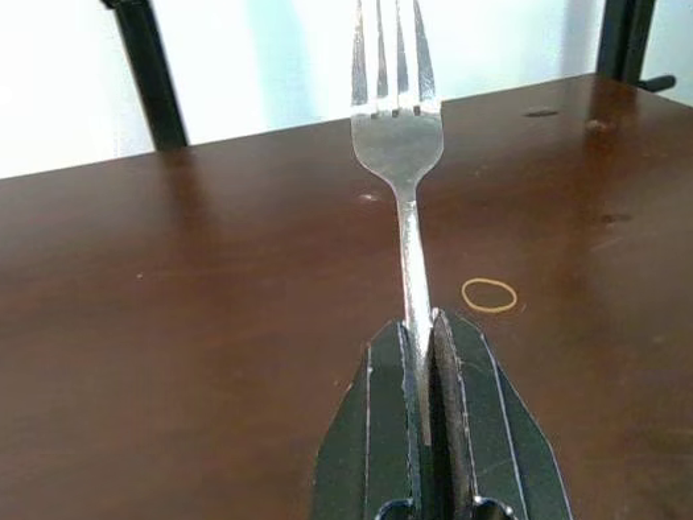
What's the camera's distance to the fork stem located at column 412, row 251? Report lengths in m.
0.119 metres
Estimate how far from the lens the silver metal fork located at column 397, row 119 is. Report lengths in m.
0.142 metres
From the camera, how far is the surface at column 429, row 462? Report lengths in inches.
3.3 inches
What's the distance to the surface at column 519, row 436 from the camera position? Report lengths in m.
0.074 metres
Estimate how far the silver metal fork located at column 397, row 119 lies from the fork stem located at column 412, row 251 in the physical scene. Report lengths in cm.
4.2 centimetres
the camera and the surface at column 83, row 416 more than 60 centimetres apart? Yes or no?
no
